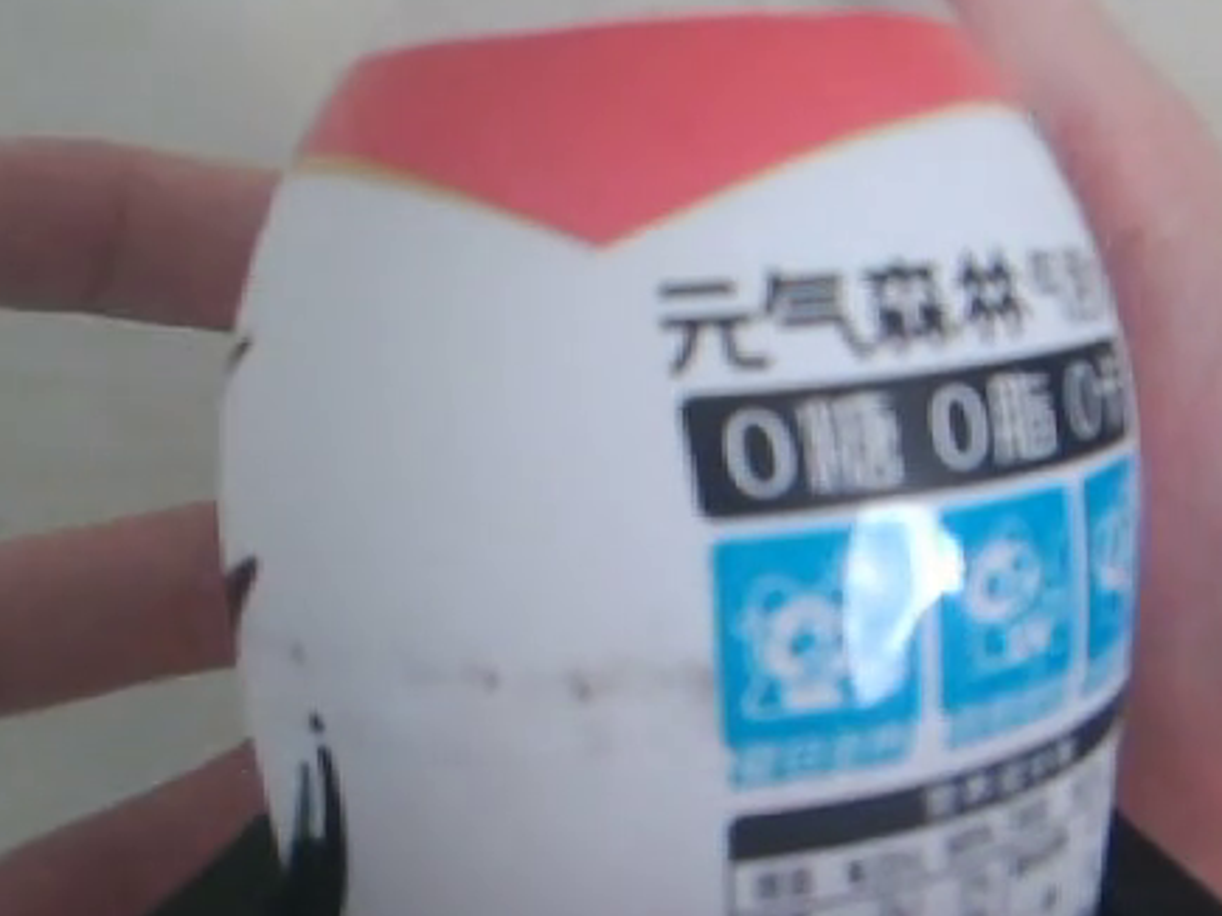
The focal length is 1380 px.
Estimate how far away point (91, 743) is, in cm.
24.6
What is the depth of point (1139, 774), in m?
0.138
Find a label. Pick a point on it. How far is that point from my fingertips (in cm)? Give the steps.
Where the fingertips would meet: pixel (681, 857), depth ≈ 12.0 cm
Label: pixel (695, 627), depth ≈ 7.2 cm
Ahead = object depth − fingertip depth = 7.2 − 12.0 = -4.8 cm
Right of the fingertips ≈ 0.1 cm
Down from the fingertips ≈ -2.5 cm
Straight-line distance = √(ahead² + right² + down²) = √((-4.8)² + 0.1² + (-2.5)²) = 5.4 cm
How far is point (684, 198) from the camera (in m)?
0.074
